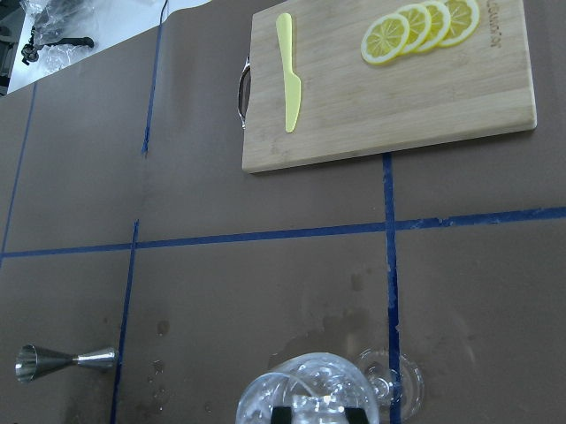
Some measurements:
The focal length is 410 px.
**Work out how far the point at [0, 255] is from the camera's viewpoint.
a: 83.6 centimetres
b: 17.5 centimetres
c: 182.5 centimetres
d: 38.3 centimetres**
a

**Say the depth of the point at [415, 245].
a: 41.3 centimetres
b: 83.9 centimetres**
a

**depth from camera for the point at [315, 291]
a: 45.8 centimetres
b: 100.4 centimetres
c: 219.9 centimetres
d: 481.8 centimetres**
a

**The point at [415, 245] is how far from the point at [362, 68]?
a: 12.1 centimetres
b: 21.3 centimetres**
b

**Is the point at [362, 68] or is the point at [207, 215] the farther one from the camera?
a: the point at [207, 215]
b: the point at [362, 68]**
a

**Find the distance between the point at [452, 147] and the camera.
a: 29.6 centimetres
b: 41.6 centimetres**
b

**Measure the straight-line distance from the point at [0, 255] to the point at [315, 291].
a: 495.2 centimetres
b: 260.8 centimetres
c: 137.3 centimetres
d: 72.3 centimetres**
d

